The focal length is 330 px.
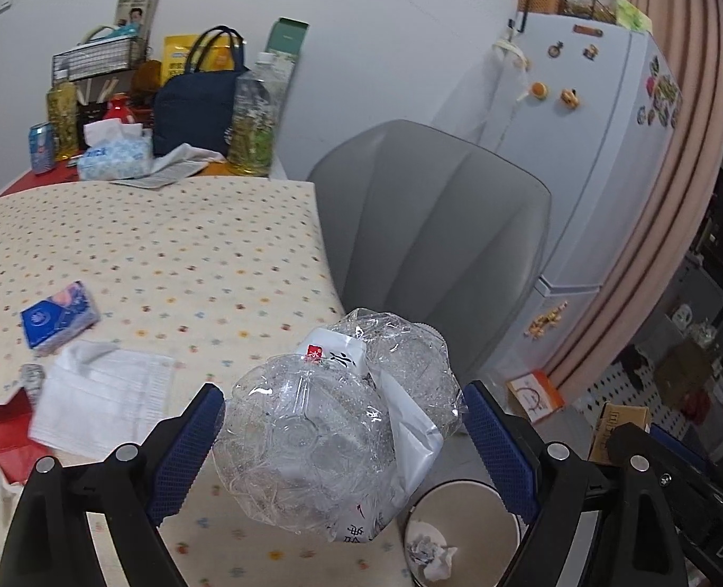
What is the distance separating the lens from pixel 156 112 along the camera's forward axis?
1.579ft

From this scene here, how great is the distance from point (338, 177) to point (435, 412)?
58.0 cm

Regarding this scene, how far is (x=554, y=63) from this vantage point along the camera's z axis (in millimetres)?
688

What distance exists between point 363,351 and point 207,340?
0.178 metres

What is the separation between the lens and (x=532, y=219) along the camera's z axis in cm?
42.9

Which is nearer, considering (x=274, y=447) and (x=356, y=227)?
(x=274, y=447)

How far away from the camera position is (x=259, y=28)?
25.82 inches

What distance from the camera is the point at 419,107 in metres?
0.960

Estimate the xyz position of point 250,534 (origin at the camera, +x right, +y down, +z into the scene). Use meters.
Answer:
(-0.061, 0.138, 0.139)

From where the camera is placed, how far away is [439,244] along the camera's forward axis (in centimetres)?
55.6

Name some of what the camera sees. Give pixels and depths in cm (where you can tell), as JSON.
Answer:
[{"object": "crushed bottle", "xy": [335, 435], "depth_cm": 9.4}, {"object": "bin", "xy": [463, 540], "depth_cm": 56.0}, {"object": "red wrapper", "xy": [6, 429]}, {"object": "tissue", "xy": [100, 398], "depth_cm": 15.5}, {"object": "table", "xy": [156, 244], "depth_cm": 31.9}]

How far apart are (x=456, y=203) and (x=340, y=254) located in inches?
10.05

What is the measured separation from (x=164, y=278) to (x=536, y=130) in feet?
3.440

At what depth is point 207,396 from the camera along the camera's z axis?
98 mm

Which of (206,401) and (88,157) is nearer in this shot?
(206,401)

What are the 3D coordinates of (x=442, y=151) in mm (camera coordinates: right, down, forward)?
(158, -269, 565)

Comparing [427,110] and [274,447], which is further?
[427,110]

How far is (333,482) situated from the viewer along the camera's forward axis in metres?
0.089
